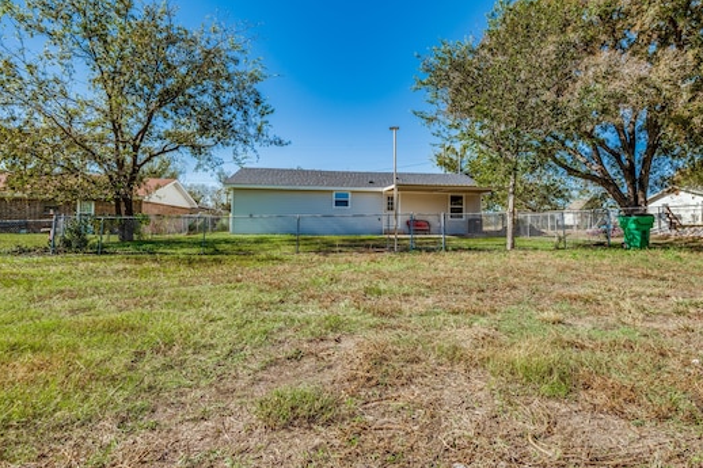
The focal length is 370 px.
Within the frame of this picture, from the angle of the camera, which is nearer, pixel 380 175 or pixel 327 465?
pixel 327 465

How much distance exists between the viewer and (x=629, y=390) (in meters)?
2.27

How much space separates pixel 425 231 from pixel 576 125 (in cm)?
937

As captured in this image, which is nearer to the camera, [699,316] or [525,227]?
[699,316]

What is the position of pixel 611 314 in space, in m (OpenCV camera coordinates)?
(2.95, 0.90, 4.15)

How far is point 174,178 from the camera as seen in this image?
103 feet

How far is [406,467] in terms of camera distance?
1.69 metres

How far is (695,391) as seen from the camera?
2.26m

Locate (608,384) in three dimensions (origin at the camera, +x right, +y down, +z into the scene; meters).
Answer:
(1.63, 0.95, 2.35)

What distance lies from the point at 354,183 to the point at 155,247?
38.3ft

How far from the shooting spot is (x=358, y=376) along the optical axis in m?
2.62

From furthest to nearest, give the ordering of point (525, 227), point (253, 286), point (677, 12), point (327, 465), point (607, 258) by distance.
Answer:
point (525, 227) > point (677, 12) > point (607, 258) > point (253, 286) > point (327, 465)

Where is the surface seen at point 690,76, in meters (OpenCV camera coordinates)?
(11.36, -5.27, 11.85)

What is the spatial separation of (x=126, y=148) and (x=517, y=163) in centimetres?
1299

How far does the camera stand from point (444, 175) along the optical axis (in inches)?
881

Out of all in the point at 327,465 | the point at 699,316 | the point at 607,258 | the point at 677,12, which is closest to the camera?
the point at 327,465

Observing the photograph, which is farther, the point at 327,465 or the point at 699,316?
the point at 699,316

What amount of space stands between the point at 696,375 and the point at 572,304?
86.9 inches

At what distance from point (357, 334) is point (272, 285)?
2.77m

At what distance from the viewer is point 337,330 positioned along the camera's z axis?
3738 millimetres

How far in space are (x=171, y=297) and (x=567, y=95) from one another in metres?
11.7

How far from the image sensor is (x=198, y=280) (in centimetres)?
652

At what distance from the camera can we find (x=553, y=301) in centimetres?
482
